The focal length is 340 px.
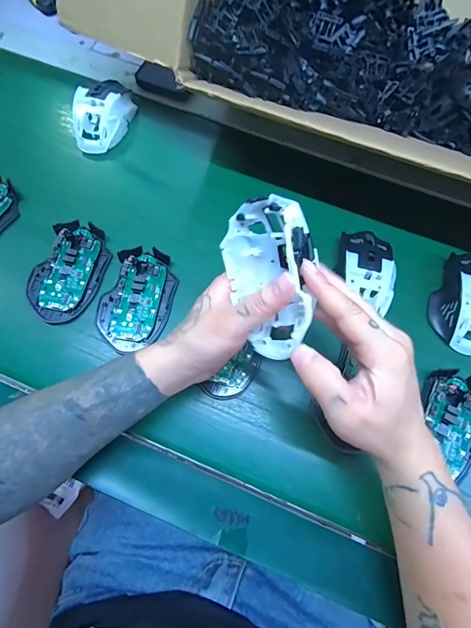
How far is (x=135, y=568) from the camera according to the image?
15.53 inches

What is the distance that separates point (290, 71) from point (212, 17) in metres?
0.090

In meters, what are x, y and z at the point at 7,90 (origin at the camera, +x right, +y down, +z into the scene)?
(-0.324, -0.318, 0.485)

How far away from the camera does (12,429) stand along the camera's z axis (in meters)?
0.260

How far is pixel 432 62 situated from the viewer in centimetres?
40.6

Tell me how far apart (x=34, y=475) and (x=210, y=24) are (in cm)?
43.0

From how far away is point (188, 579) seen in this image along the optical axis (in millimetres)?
379

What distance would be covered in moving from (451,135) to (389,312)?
22.2cm

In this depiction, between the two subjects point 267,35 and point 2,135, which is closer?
point 267,35

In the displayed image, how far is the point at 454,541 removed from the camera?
0.229m

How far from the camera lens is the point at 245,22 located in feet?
1.068

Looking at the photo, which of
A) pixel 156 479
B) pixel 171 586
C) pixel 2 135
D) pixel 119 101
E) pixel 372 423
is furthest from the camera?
pixel 2 135

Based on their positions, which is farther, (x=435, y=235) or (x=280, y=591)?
(x=435, y=235)

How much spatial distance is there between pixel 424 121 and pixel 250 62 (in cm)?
21.9

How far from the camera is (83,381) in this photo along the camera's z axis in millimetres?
276

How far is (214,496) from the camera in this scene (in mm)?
316

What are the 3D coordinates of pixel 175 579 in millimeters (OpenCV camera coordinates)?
(-67, 295, 378)

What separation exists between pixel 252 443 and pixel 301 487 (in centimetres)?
6.0

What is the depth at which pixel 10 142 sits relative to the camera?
1.635ft

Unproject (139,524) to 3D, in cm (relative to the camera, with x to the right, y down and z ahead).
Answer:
(-12.1, 26.6, 43.0)

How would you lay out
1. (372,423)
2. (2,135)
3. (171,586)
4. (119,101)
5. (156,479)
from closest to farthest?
(372,423)
(156,479)
(171,586)
(119,101)
(2,135)

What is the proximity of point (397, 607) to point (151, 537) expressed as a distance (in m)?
0.281

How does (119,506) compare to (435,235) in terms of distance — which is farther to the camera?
(435,235)
